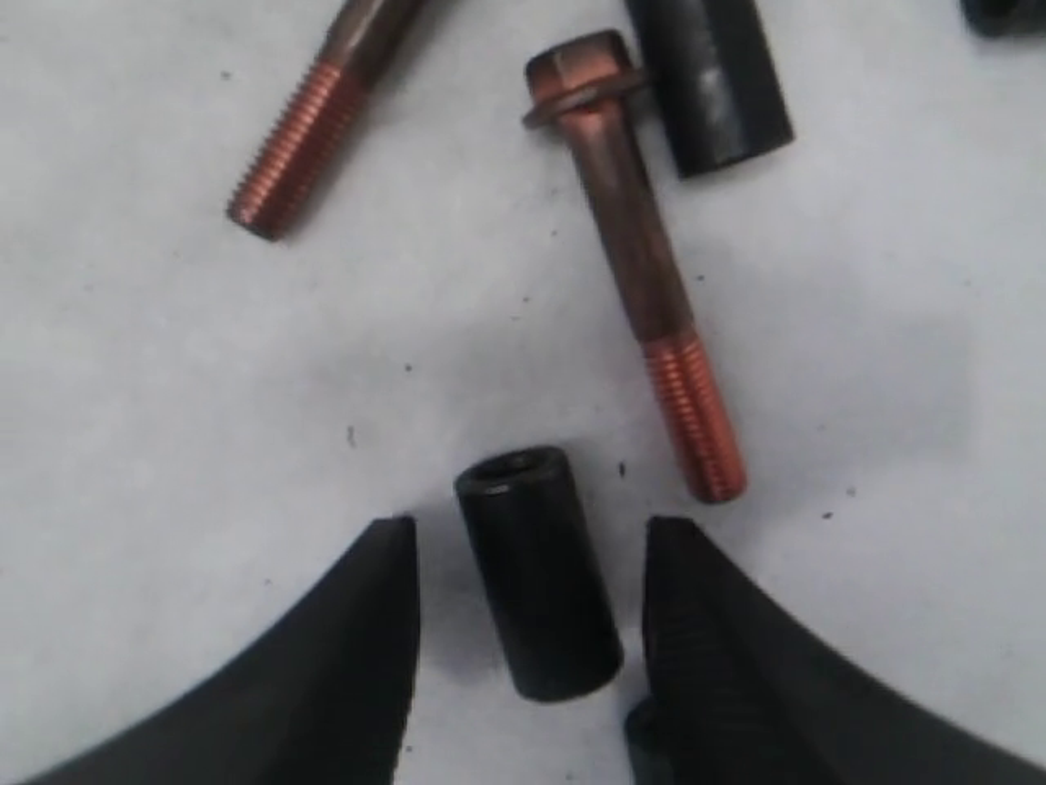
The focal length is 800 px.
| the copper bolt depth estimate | 11.7 cm |
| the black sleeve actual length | 3.6 cm |
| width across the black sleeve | 1.6 cm |
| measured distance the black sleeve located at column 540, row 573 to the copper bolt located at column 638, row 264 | 4.6 cm |
